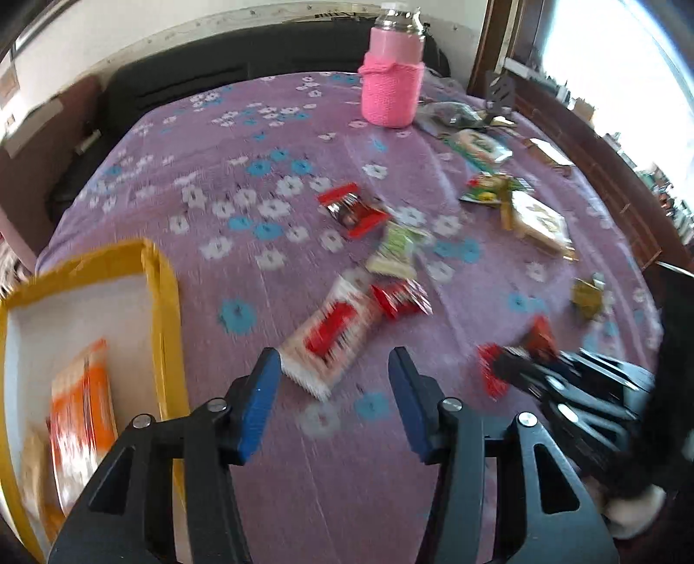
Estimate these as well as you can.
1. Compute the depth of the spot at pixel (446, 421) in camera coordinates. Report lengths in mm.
70 mm.
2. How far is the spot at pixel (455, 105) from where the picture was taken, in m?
0.315 m.
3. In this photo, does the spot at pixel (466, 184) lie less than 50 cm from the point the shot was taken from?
yep
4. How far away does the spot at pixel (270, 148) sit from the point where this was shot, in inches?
Maybe 11.0 in.
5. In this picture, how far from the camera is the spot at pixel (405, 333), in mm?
I'd estimate 172 mm.
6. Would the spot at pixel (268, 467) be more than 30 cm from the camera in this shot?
nope
